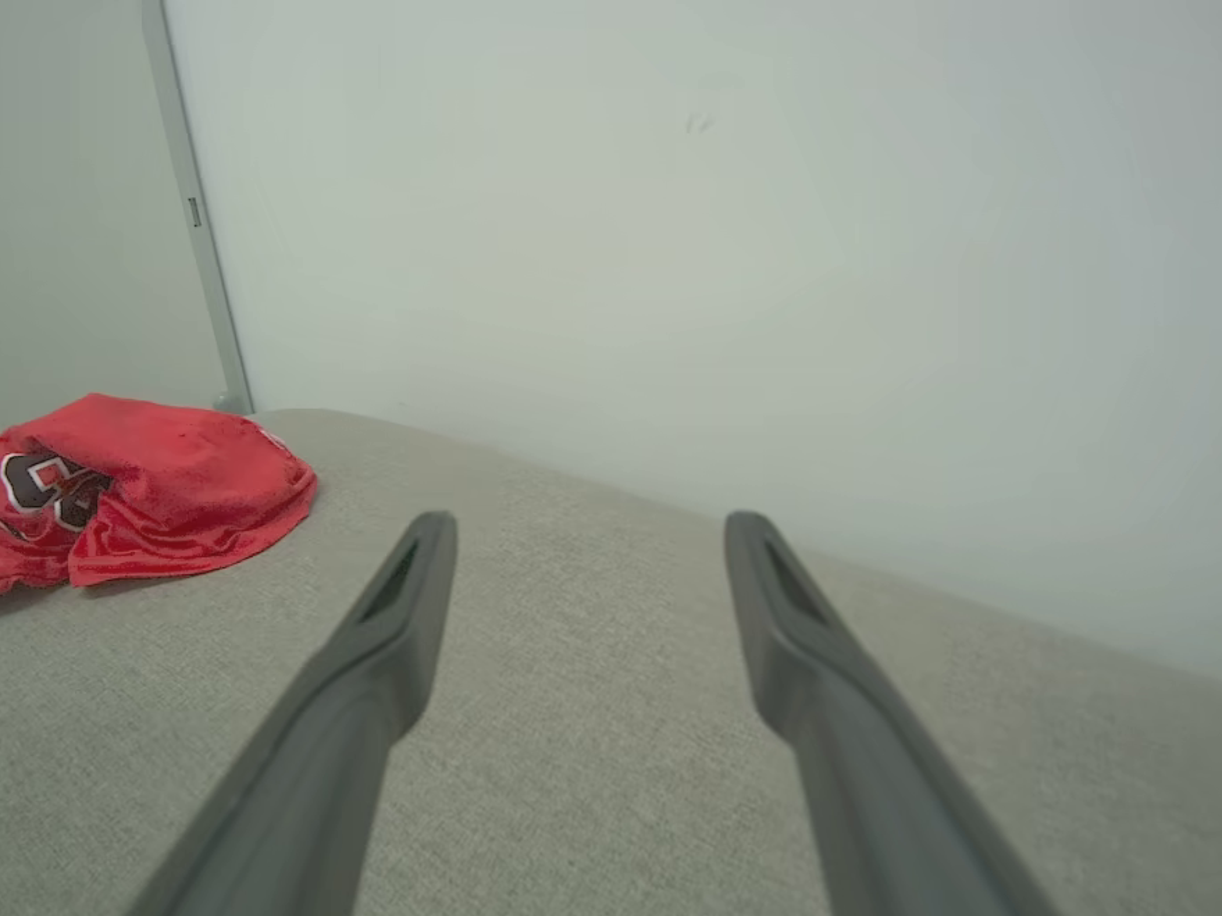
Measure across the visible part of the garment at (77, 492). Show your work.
Actual size ≈ 10.2 cm
Opposite edges: (54, 410), (104, 583)
Size in the image = √((104 − 54)² + (583 − 410)²) = 180 px
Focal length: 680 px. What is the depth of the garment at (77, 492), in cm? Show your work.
Depth = focal length × actual size ÷ size in the image = 680 × 10.2 ÷ 180 = 38.5 cm
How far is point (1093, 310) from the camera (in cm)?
43.6
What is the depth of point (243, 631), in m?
0.347
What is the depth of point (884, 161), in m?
0.470
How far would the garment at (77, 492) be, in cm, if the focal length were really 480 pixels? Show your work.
Depth = focal length × actual size ÷ size in the image = 480 × 10.2 ÷ 180 = 27.2 cm
